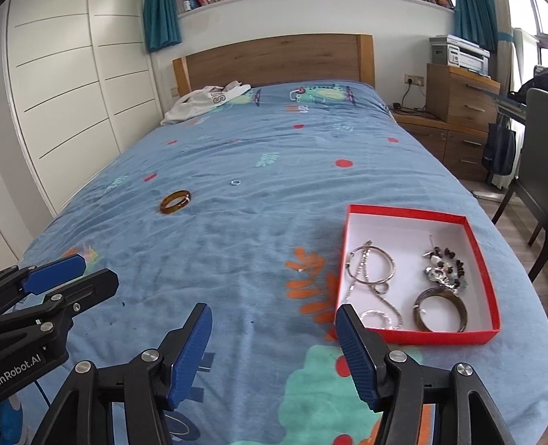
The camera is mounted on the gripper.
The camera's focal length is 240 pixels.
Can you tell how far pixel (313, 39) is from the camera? roughly 1391 millimetres
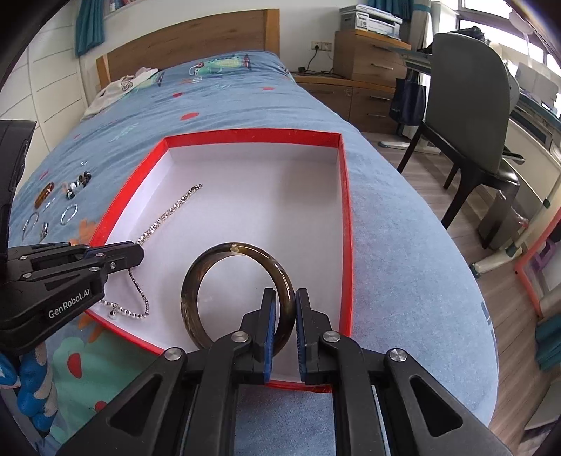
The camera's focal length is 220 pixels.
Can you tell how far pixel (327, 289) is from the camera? roughly 139 millimetres
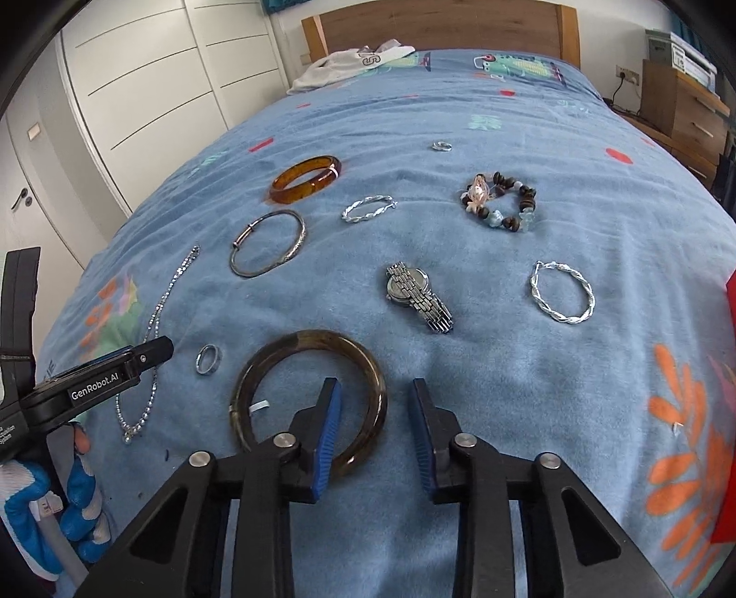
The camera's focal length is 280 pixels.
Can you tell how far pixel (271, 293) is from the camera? roughly 167 millimetres
